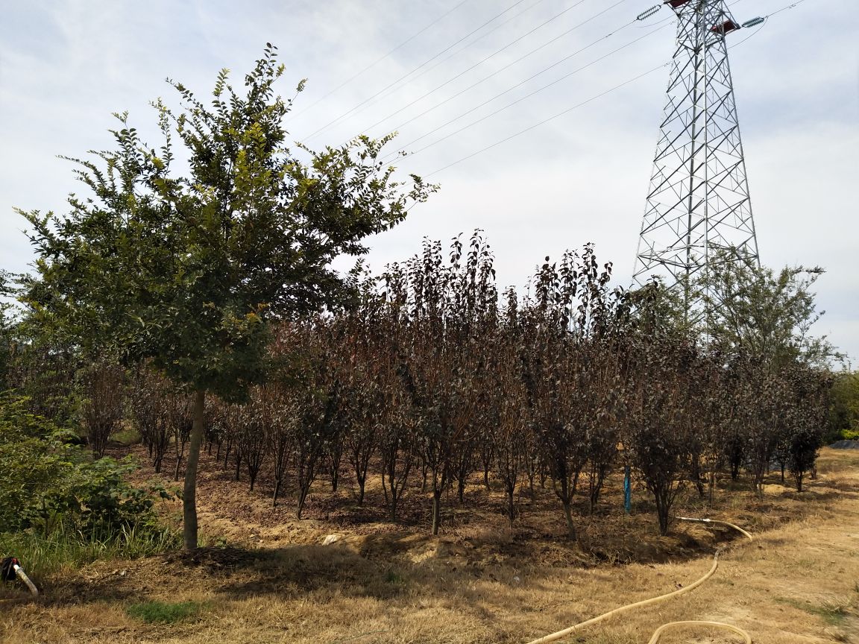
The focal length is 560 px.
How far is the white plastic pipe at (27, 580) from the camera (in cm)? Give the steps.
Edge pixels: (14, 564), (37, 596)
Actual span ≈ 37.3 cm
Apparent span = √((37 − 14)² + (596 − 564)²) = 39 px
Depth = focal length × actual span ÷ apparent span = 560 × 37.3 ÷ 39 = 535.6 cm
